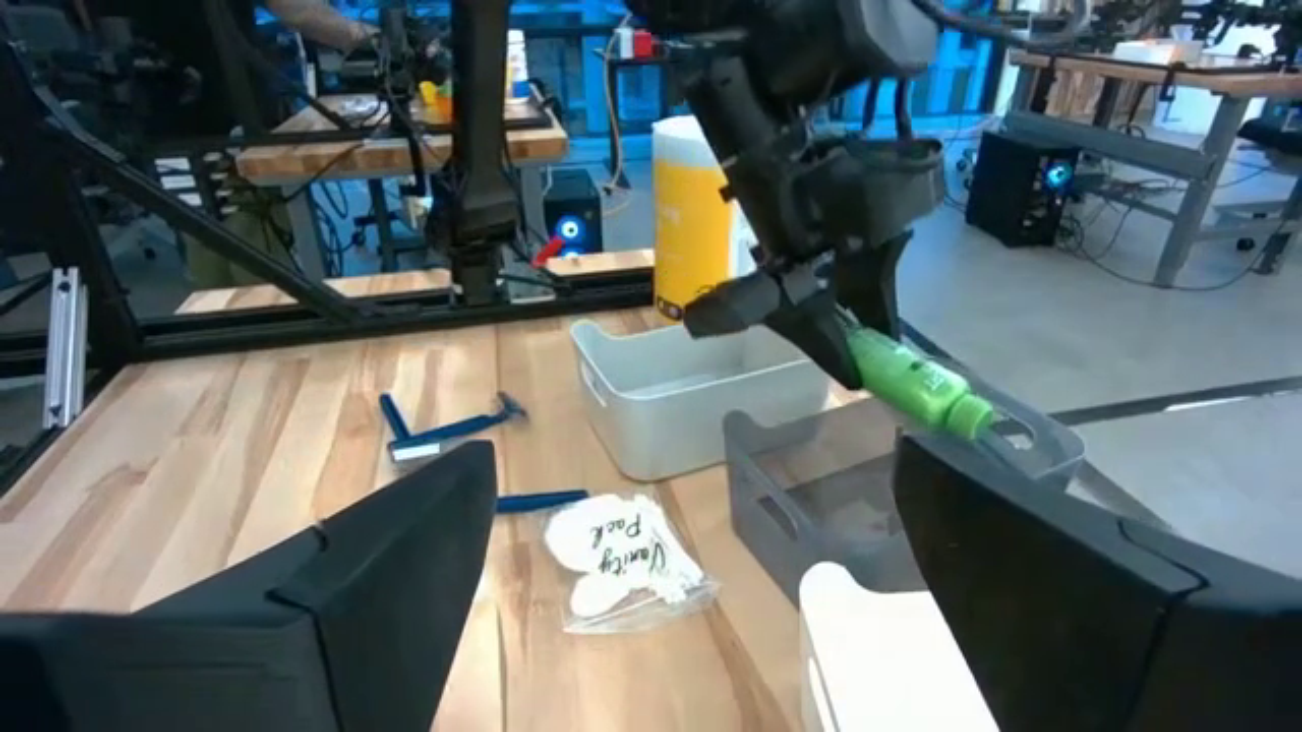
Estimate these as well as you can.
1. What's the distance to the bottle from the camera position?
36.8 centimeters
2. Is the bottle's width bigger than 6.8 centimeters? (yes/no)
No
3. The bottle, length end to end?
8.6 centimeters
